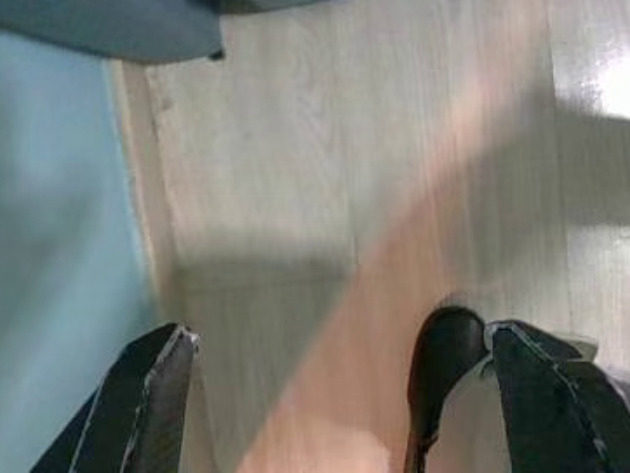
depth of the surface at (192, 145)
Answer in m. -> 0.659 m
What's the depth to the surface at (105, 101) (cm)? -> 53.2 cm
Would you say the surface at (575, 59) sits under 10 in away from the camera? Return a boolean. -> false
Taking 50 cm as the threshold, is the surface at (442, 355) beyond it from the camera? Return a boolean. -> true
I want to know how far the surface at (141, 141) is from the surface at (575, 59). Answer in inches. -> 15.2 in
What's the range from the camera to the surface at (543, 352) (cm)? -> 9.9 cm
